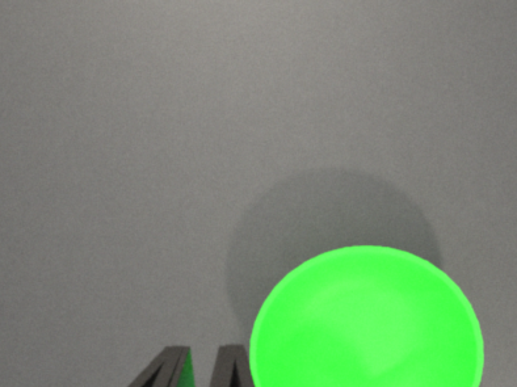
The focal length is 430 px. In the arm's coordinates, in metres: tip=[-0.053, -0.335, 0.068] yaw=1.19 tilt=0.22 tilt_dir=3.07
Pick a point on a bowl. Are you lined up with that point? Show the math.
Bowl: at (366, 354)
Where the gripper would land: (269, 256)
Gap right in the picture ~ 0.061 m
Gap up in the picture ~ -0.063 m
Picture right, in the arm's axes = (cos(yaw), sin(yaw)) = (cos(1.19), sin(1.19)) = (0.372, 0.928)
Picture up, in the arm's axes = (-sin(yaw), cos(yaw)) = (-0.928, 0.372)
Move = gap right * picture right + gap up * picture up = 0.061 * (0.372, 0.928) + (-0.063) * (-0.928, 0.372) = (0.081, 0.033) m
Target = tip + move = (-0.053, -0.335) + (0.081, 0.033) = (0.028, -0.302) m
Length of the move = sqrt(0.081**2 + 0.033**2) = 0.087 m
Lined up (within 0.02 m)? 0.087 >= 0.02, so no
